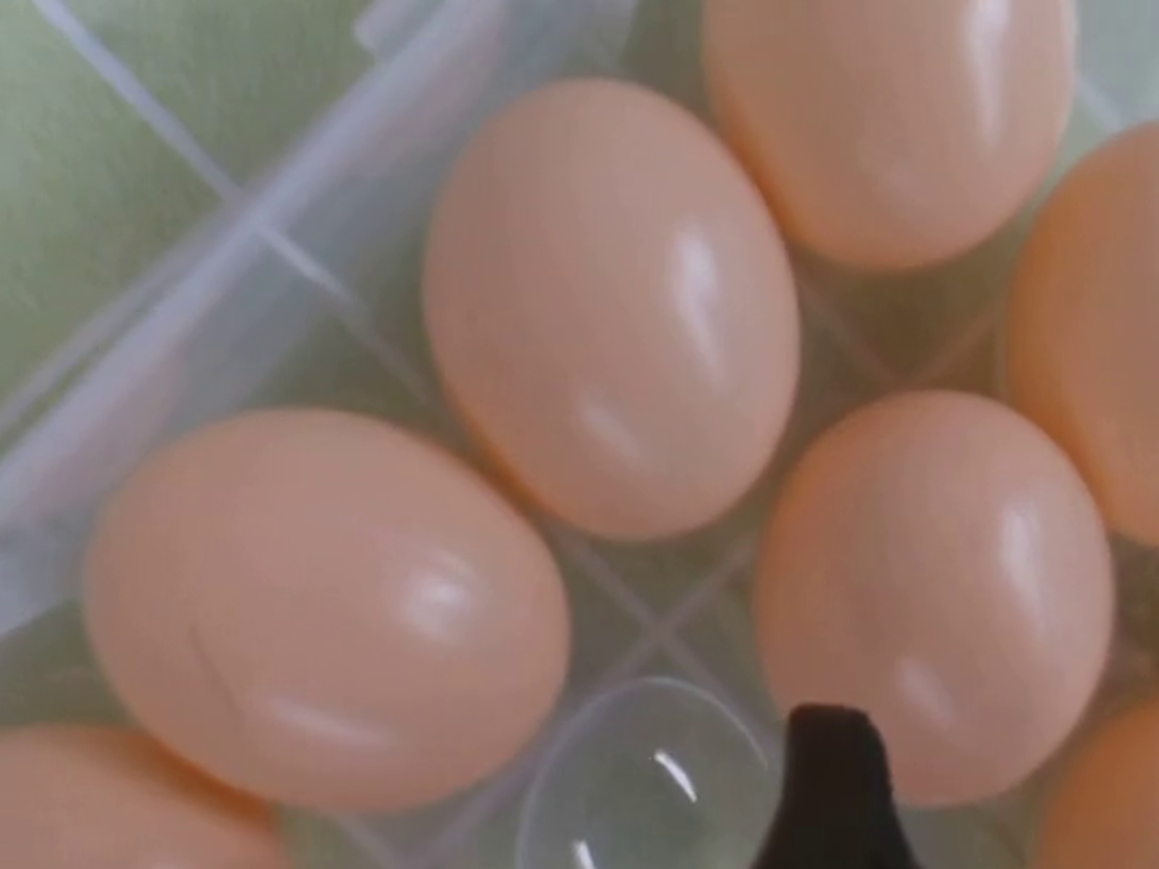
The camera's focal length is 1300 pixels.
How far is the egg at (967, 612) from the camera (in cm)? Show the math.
True size ≈ 4.4 cm
Endpoints: (792, 478), (1087, 704)
Size in the image = √((1087 - 792)² + (704 - 478)²) = 372 px
Distance from the camera = focal length × true size / size in the image = 1300 × 4.4 / 372 = 15.4 cm
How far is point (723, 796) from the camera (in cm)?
19.3
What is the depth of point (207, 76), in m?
0.179
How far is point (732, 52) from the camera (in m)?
0.146
